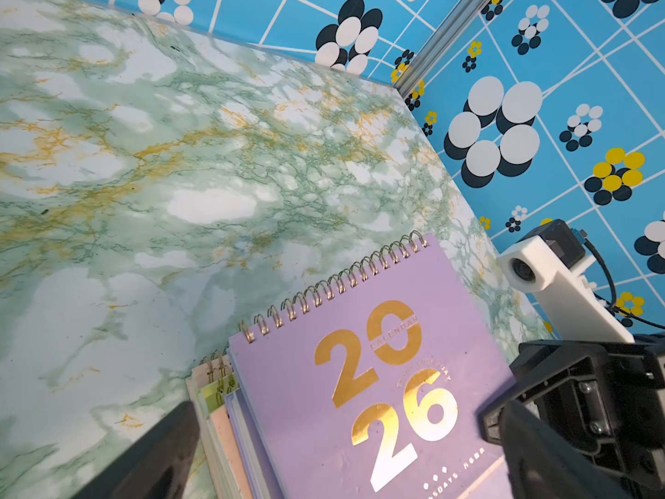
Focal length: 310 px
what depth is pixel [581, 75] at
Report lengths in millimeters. 575 millimeters
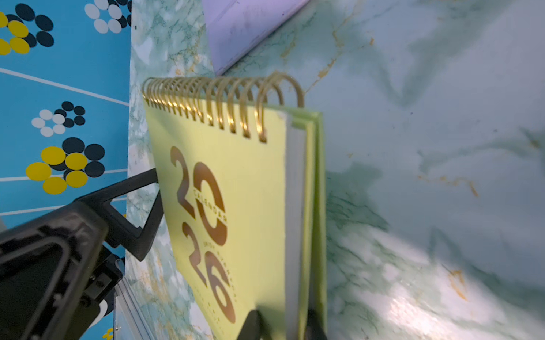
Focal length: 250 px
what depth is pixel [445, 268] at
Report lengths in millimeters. 107 millimeters
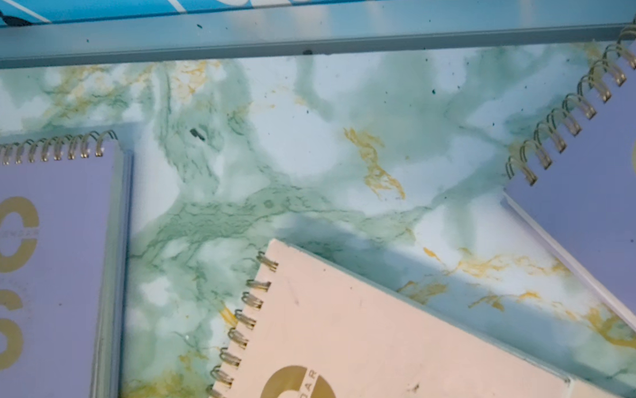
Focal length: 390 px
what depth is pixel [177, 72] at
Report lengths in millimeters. 231 millimeters
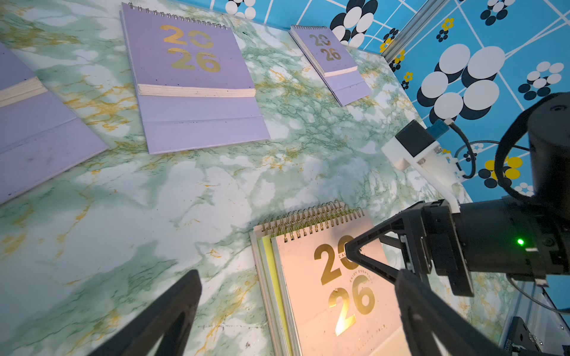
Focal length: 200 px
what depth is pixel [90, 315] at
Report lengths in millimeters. 156 millimeters
